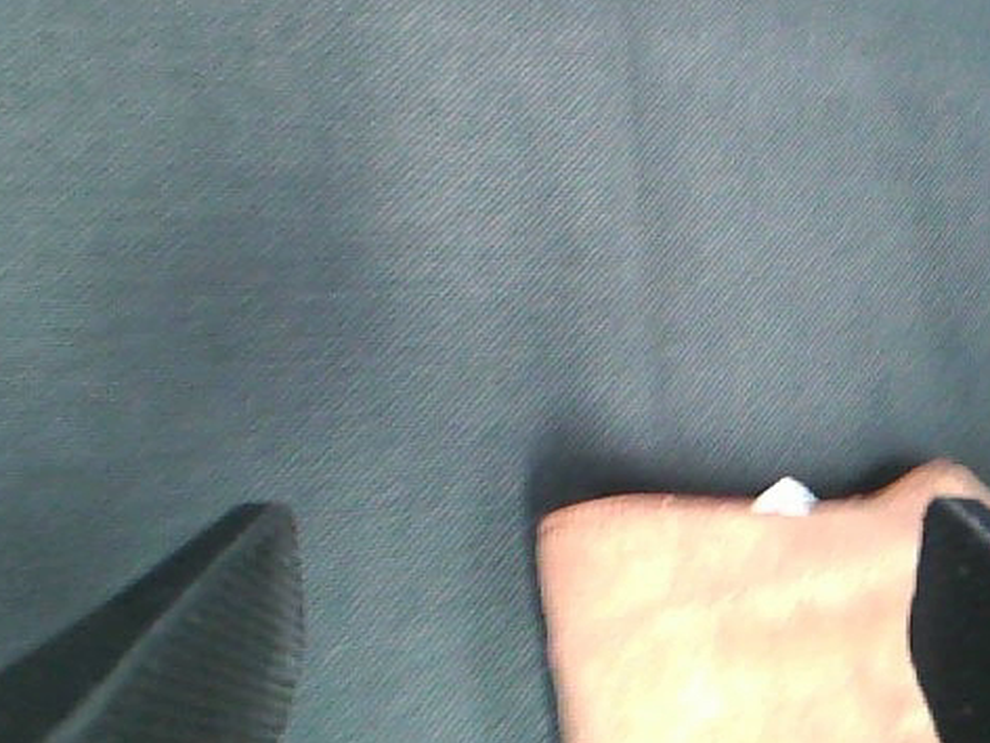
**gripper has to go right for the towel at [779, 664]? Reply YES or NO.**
YES

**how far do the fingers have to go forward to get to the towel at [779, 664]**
5.8 in

